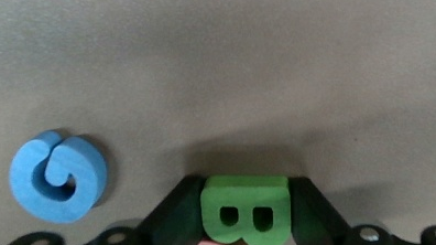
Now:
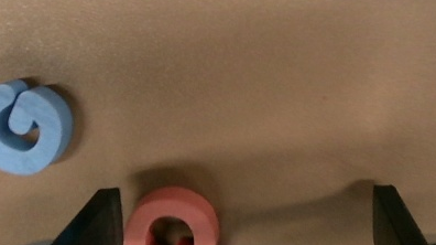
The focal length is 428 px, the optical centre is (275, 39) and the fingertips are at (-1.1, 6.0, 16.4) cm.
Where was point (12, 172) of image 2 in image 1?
[52, 221]
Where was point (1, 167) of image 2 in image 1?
[41, 216]
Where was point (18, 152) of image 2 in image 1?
[56, 203]
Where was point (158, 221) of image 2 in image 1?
out of view
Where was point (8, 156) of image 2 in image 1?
[47, 206]
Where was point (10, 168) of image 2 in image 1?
[50, 217]
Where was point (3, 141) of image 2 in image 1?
[41, 193]
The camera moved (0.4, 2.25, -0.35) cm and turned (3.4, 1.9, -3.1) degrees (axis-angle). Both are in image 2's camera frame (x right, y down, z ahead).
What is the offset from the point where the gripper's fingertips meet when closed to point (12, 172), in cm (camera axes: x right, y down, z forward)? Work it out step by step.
In image 1: (52, 221)
Lens distortion: small
Without the rotation = (52, 221) rotated by (-3.4, -1.9, 3.1) degrees = (16, 242)
Disparity in y = 242 - 172 = 70 px
Pixels from centre = 242 - 39 = 203 px
Depth = (focal length * move down - pixels from centre * move ahead) / disparity = (428 * 2.25 - 203 * (-0.35)) / 70 = (963 - (-71.05)) / 70 = 1034.05 / 70 = 14.8 cm
Right of the camera ≈ -9.3 cm
Down from the camera ≈ 4.6 cm
From the fingertips = (right, down, depth) - fingertips = (-9.3, 4.6, 14.8) - (-1.1, 6.0, 16.4) = (-8.2, -1.4, -1.6) cm
Is that point where the fingertips would close? no
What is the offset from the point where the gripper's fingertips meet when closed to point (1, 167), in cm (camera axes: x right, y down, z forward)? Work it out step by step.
In image 1: (41, 216)
Lens distortion: small
Without the rotation = (41, 216) rotated by (-3.4, -1.9, 3.1) degrees = (5, 236)
Disparity in y = 236 - 167 = 69 px
Pixels from centre = 236 - 39 = 197 px
Depth = (focal length * move down - pixels from centre * move ahead) / disparity = (428 * 2.25 - 197 * (-0.35)) / 69 = (963 - (-68.95)) / 69 = 1031.95 / 69 = 15.0 cm
Right of the camera ≈ -9.8 cm
Down from the camera ≈ 4.5 cm
From the fingertips = (right, down, depth) - fingertips = (-9.8, 4.5, 15.0) - (-1.1, 6.0, 16.4) = (-8.7, -1.5, -1.4) cm
Is that point where the fingertips would close? no
